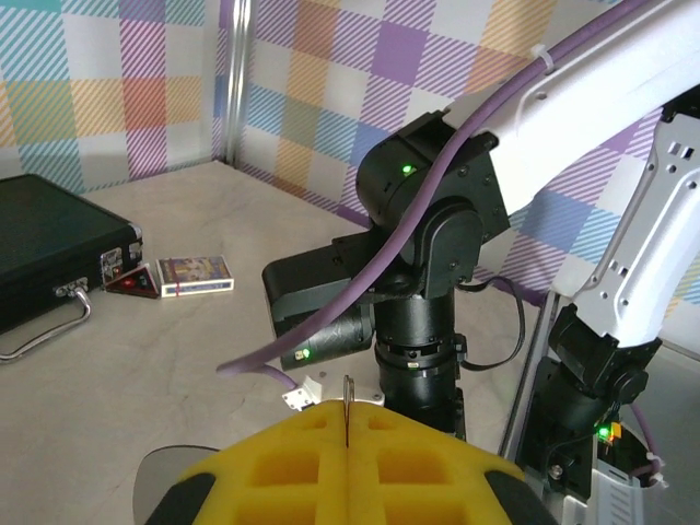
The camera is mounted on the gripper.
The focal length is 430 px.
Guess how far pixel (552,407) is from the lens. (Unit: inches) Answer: Estimated at 18.3 in.
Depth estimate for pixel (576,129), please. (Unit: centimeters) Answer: 23.2 cm from the camera.
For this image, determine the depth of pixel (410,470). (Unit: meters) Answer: Maybe 0.074 m.
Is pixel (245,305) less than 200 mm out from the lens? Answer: no
